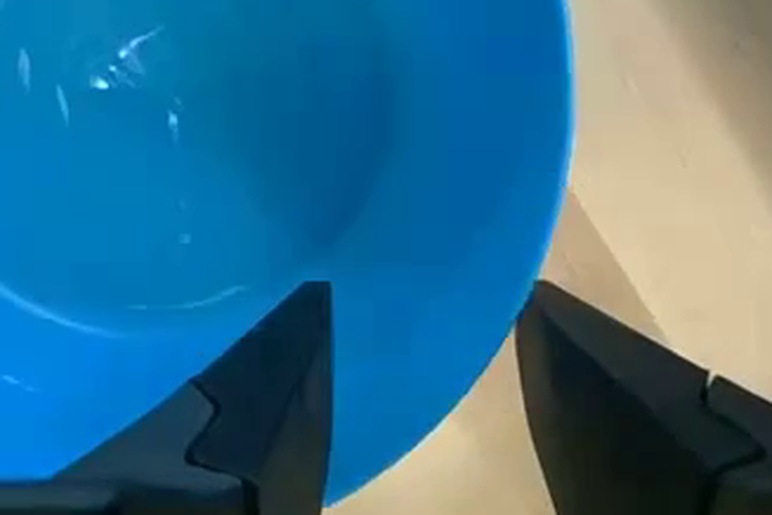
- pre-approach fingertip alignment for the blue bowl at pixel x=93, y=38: Left: 2.3 inches, then up: 1.3 inches.
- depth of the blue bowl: 5.2 inches.
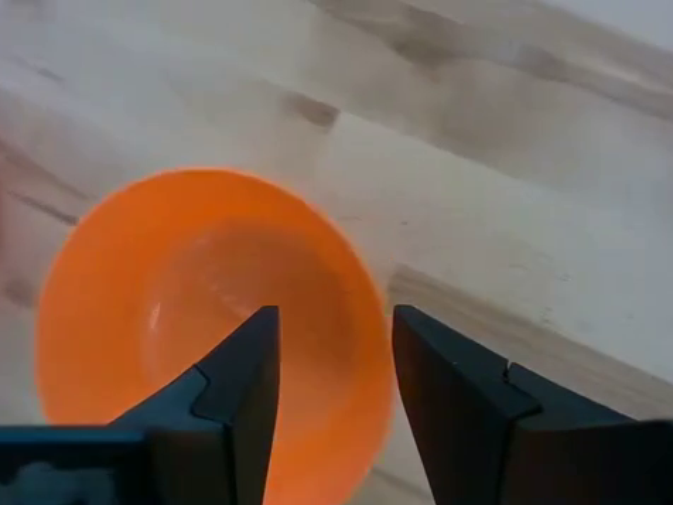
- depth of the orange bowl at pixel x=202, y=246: 7.3 inches.
